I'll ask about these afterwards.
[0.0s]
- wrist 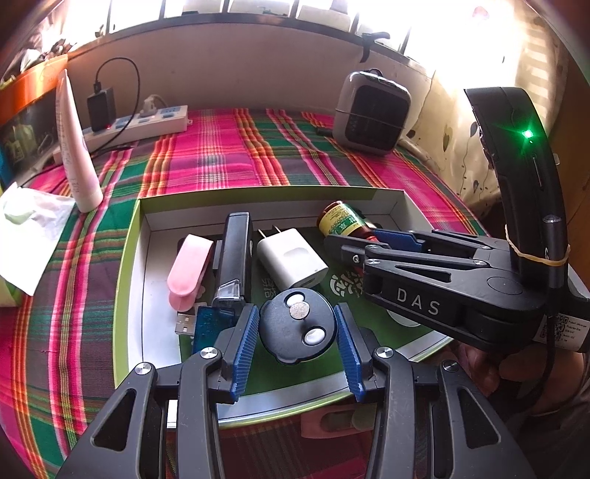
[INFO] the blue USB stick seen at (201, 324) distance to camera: 11 cm
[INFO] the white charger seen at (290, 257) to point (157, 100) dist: 39 cm
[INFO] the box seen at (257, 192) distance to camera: 17 cm
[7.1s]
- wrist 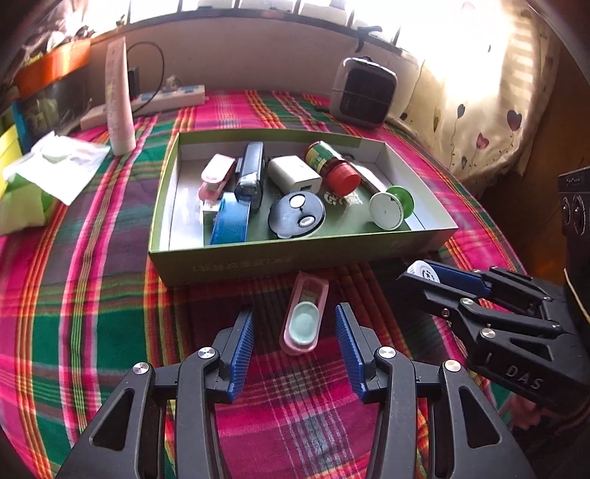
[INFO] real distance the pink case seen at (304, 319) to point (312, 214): 7 cm
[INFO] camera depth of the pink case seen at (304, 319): 11 cm
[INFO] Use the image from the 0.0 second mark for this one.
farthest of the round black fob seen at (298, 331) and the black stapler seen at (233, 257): the black stapler
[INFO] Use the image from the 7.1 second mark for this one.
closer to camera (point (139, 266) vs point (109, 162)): point (139, 266)
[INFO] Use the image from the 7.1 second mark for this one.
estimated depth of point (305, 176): 18 cm
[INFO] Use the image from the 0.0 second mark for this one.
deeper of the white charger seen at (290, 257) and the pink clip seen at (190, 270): the white charger
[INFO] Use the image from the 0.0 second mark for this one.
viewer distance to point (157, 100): 29 cm
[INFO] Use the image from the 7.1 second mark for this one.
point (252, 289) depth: 14 cm
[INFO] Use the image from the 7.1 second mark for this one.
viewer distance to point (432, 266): 14 cm
